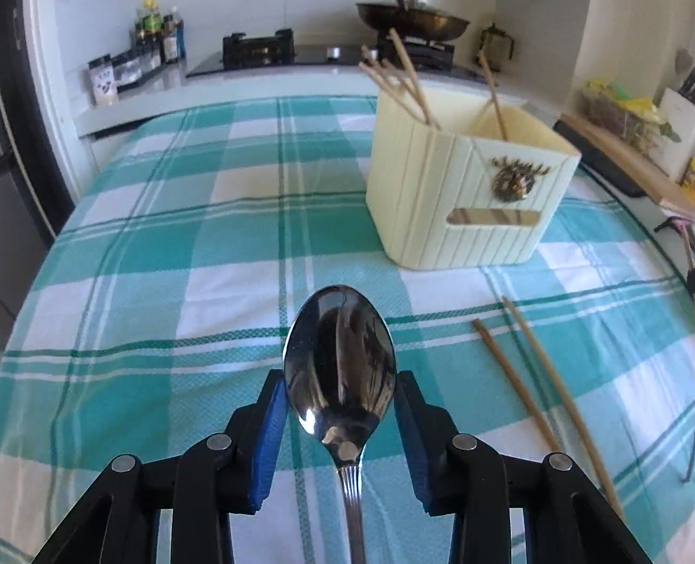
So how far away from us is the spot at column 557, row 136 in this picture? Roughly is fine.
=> Roughly 24 cm from the viewpoint.
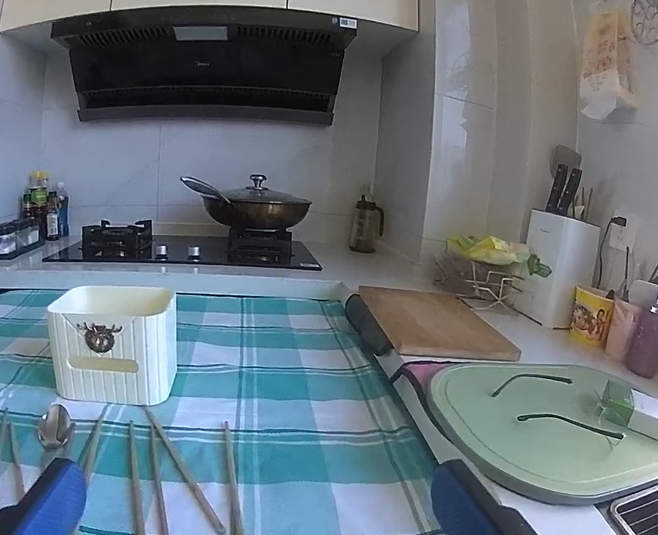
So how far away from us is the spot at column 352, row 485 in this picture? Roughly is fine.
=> Roughly 39 cm from the viewpoint.
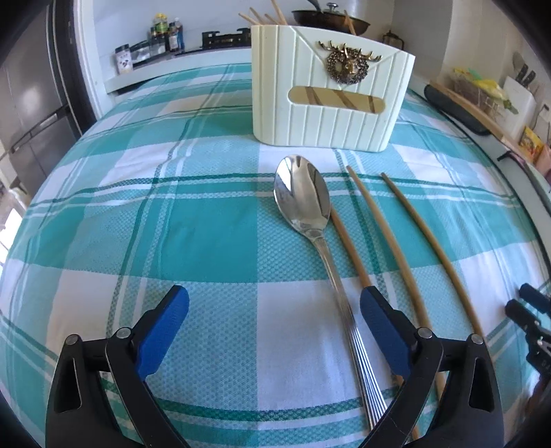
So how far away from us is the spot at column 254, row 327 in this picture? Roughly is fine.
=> Roughly 11 cm from the viewpoint.
